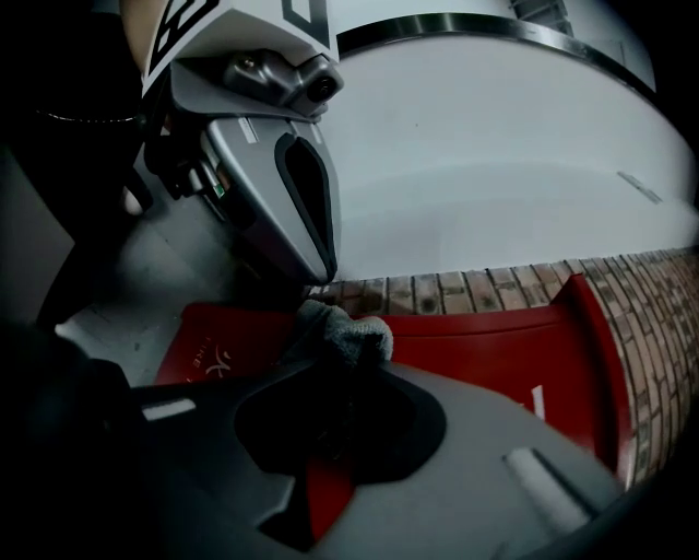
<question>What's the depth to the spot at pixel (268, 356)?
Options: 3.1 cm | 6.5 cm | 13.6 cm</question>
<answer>13.6 cm</answer>
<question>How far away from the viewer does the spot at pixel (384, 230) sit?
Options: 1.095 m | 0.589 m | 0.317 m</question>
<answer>0.317 m</answer>
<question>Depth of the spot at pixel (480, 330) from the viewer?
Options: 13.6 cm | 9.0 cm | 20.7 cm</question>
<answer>9.0 cm</answer>
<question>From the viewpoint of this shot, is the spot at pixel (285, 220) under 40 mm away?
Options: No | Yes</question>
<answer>No</answer>
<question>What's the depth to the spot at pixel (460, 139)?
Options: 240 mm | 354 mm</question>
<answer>240 mm</answer>
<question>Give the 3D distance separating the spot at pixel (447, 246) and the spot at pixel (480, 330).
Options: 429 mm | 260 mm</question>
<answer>260 mm</answer>
